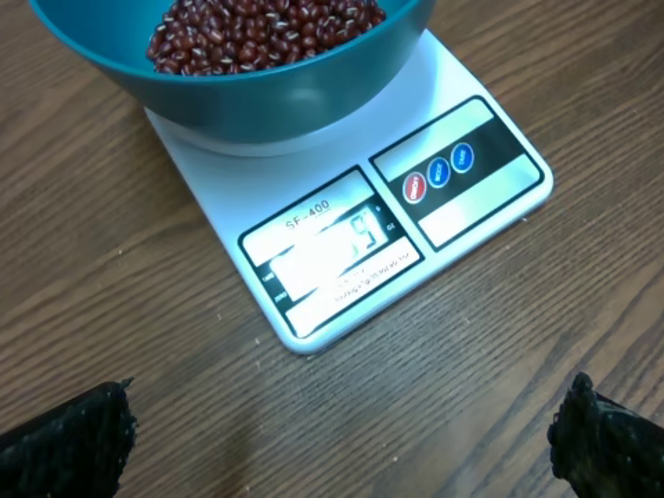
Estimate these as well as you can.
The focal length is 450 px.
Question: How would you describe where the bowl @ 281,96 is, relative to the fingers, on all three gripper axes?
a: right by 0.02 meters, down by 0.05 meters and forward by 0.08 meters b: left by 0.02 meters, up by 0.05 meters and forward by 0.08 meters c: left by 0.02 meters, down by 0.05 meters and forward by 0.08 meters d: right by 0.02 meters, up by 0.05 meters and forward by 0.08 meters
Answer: b

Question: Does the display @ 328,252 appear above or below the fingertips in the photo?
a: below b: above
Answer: b

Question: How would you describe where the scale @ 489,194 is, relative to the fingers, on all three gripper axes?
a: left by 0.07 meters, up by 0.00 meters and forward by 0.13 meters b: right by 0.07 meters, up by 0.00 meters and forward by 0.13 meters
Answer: b

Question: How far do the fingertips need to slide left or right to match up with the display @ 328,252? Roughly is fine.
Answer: Left by 0.01 meters

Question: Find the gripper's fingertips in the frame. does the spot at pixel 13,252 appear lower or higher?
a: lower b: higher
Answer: b

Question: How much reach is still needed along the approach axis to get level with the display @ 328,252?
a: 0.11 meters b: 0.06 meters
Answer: a

